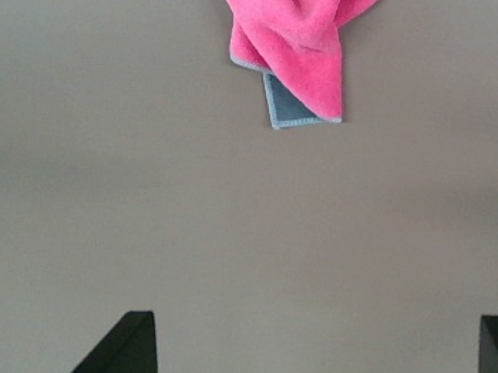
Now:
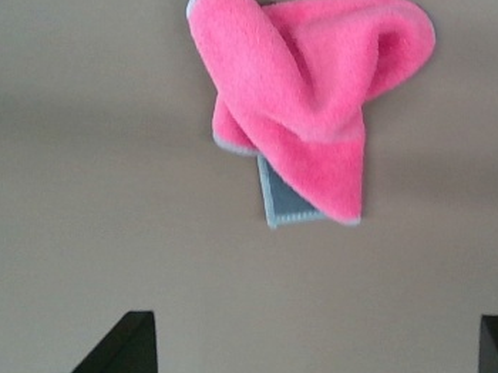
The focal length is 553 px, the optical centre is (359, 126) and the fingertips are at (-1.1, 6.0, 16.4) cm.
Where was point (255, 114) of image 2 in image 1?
[260, 26]
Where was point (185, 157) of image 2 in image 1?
[209, 80]
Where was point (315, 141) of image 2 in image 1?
[303, 47]
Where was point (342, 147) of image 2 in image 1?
[324, 59]
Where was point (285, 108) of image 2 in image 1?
[281, 18]
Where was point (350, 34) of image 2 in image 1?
out of view
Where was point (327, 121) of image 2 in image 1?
[311, 26]
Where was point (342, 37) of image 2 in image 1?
out of view
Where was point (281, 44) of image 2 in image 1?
out of view
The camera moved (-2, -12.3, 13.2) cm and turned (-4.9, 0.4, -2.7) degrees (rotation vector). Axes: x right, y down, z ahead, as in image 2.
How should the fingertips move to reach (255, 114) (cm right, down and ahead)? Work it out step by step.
In image 1: (260, 26)
Lens distortion: small
With the camera's turn undone = (260, 26) rotated by (4.9, -0.4, 2.7) degrees = (260, -29)
Disparity in y = -29 - 114 = -143 px
Pixels from centre = -29 - 126 = -155 px
Depth = (focal length * move down - pixels from centre * move ahead) / disparity = (553 * (-12.3) - (-155) * 13.2) / (-143) = (-6801.9 - (-2046)) / (-143) = -4755.9 / (-143) = 33.3 cm
Right of the camera = (x - centre x) * depth / focal length = (255 - 359) * 33.3 / 553 = -6.3 cm
Down from the camera = (y - centre y) * depth / focal length = (114 - 126) * 33.3 / 553 = -0.7 cm
Offset = (right, down, depth) - fingertips = (-6.3, -0.7, 33.3) - (-1.1, 6.0, 16.4) = (-5.2, -6.7, 16.9) cm
Would the fingertips close on that exact spot? no
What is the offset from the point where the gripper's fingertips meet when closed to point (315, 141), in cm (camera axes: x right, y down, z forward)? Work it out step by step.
In image 1: (303, 47)
Lens distortion: small
With the camera's turn undone = (303, 47) rotated by (4.9, -0.4, 2.7) degrees = (303, -5)
Disparity in y = -5 - 141 = -146 px
Pixels from centre = -5 - 126 = -131 px
Depth = (focal length * move down - pixels from centre * move ahead) / disparity = (553 * (-12.3) - (-131) * 13.2) / (-146) = (-6801.9 - (-1729.2)) / (-146) = -5072.7 / (-146) = 34.7 cm
Right of the camera = (x - centre x) * depth / focal length = (315 - 359) * 34.7 / 553 = -2.8 cm
Down from the camera = (y - centre y) * depth / focal length = (141 - 126) * 34.7 / 553 = 0.9 cm
Offset = (right, down, depth) - fingertips = (-2.8, 0.9, 34.7) - (-1.1, 6.0, 16.4) = (-1.7, -5.1, 18.3) cm
Would the fingertips close on that exact spot? no
